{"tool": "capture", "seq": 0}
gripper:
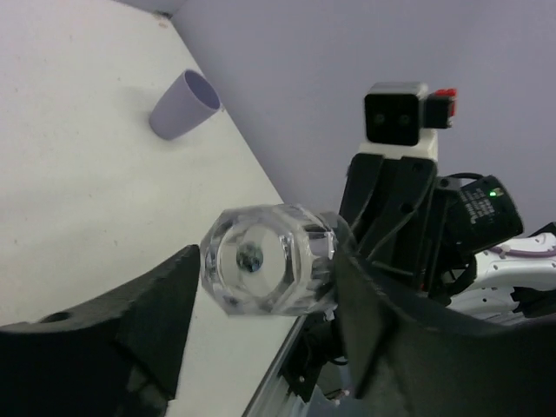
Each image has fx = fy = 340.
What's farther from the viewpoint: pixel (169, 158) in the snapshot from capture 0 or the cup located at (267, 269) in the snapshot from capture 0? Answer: pixel (169, 158) in the snapshot from capture 0
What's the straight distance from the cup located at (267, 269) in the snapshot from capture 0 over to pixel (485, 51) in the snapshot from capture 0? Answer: about 72.5 cm
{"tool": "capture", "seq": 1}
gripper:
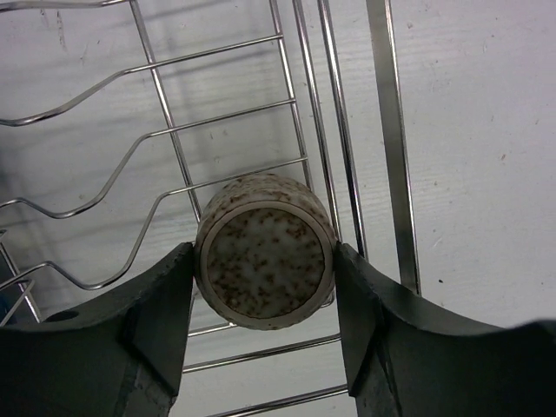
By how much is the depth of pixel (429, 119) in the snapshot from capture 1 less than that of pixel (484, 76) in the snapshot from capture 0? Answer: 46.7 cm
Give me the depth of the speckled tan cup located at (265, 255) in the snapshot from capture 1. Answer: about 13.3 cm
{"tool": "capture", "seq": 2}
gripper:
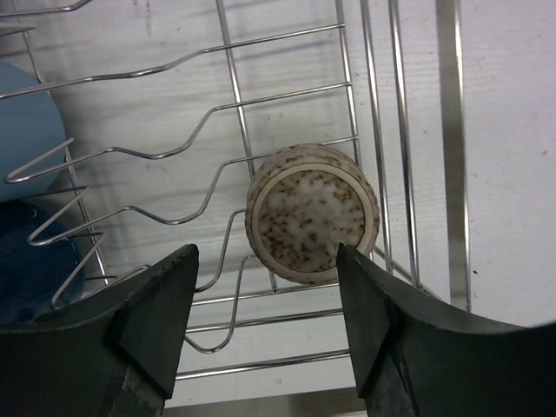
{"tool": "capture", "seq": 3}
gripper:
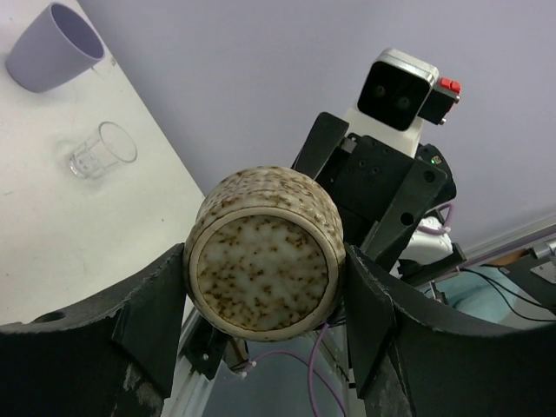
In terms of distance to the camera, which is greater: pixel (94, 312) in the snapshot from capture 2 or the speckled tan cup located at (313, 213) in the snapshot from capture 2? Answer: the speckled tan cup located at (313, 213) in the snapshot from capture 2
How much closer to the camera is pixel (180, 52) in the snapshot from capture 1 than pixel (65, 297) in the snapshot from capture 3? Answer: 18.9 cm
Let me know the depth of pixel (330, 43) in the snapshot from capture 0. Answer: about 74.2 cm
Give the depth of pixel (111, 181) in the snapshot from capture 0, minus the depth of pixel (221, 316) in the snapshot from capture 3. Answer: 30.6 cm
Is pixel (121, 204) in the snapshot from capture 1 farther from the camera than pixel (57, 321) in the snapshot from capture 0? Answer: yes
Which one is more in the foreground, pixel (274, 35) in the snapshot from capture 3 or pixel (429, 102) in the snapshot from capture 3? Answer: pixel (429, 102) in the snapshot from capture 3
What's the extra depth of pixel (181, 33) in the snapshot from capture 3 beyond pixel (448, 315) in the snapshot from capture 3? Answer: about 63.5 cm
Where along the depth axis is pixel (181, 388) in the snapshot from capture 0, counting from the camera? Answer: about 37.9 cm
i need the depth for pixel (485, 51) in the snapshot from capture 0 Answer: about 65.1 cm
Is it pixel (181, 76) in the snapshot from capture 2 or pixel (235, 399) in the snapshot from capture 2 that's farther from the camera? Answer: pixel (235, 399) in the snapshot from capture 2
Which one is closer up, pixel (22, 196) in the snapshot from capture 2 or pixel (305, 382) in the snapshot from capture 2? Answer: pixel (22, 196) in the snapshot from capture 2
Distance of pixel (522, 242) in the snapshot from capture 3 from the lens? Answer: about 79.4 cm
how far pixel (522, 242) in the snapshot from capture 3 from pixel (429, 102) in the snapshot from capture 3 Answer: about 74.7 cm
